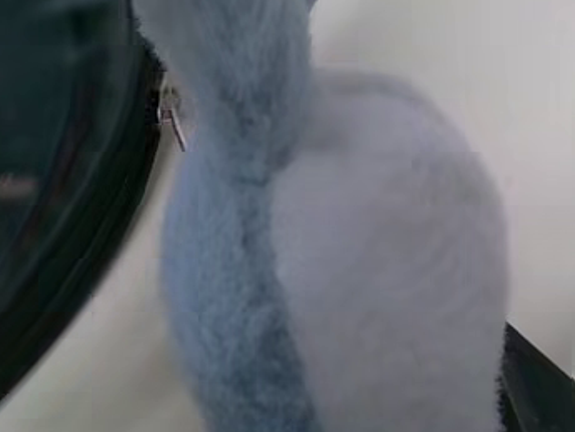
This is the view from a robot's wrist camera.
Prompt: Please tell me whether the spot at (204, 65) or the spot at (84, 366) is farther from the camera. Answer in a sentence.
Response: The spot at (84, 366) sits farther back.

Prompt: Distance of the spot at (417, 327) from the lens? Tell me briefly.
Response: 6.0 centimeters, roughly.

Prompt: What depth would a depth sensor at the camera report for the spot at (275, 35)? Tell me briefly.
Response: Approximately 6.3 centimeters.

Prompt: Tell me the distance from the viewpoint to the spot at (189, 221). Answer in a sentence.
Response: It's about 6.5 centimeters away.

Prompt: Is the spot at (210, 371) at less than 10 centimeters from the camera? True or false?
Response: True.

